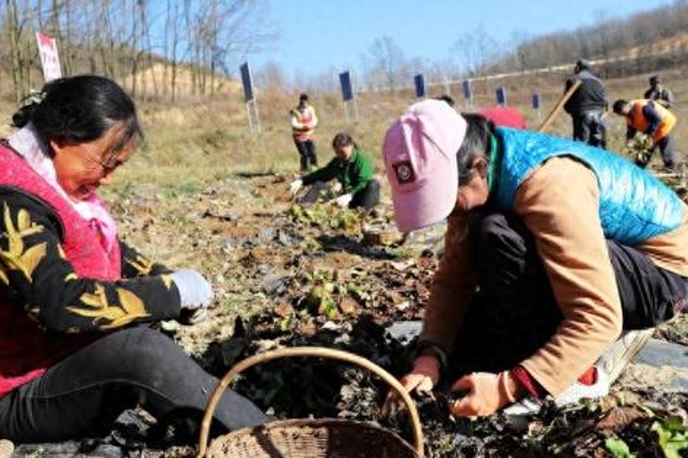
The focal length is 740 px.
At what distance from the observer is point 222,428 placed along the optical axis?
2239mm

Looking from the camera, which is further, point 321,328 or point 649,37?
point 649,37

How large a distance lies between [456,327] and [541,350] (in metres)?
0.56

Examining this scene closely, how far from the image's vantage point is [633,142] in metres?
10.7

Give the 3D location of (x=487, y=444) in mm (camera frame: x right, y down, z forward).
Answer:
(440, 660, 2274)

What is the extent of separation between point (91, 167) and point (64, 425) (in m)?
0.81

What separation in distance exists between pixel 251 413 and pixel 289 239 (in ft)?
13.4

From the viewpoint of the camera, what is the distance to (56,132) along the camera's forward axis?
2.12 m

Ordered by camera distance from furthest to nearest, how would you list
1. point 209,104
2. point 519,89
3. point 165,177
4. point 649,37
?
point 649,37
point 519,89
point 209,104
point 165,177

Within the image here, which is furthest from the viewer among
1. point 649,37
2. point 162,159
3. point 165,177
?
point 649,37

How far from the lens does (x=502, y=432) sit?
232 cm

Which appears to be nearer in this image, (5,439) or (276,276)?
(5,439)

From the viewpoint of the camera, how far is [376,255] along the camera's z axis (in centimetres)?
594

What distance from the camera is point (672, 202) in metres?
2.46

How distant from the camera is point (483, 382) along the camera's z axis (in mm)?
2069

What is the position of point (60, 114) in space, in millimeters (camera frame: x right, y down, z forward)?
(-816, -329, 2112)

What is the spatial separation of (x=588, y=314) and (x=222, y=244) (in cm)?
476

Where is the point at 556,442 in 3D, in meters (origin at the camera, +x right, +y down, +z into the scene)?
(0.63, 0.63, 2.20)

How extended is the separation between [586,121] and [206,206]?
6.18 metres

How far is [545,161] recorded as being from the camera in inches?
82.9

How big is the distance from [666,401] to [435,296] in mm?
840

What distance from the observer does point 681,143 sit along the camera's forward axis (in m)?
21.7

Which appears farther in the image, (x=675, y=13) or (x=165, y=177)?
(x=675, y=13)
